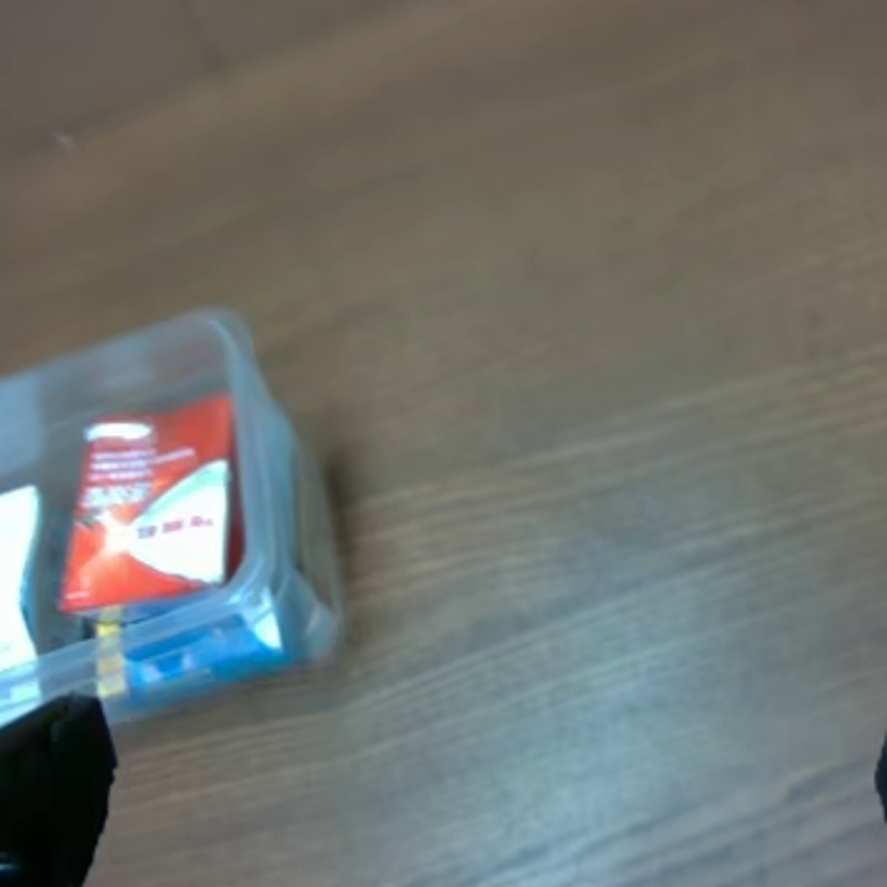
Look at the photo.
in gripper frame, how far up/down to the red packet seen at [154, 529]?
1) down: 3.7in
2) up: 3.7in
1
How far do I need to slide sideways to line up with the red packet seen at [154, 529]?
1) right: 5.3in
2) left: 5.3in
2
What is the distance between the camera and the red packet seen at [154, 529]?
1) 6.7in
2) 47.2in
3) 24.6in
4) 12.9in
4
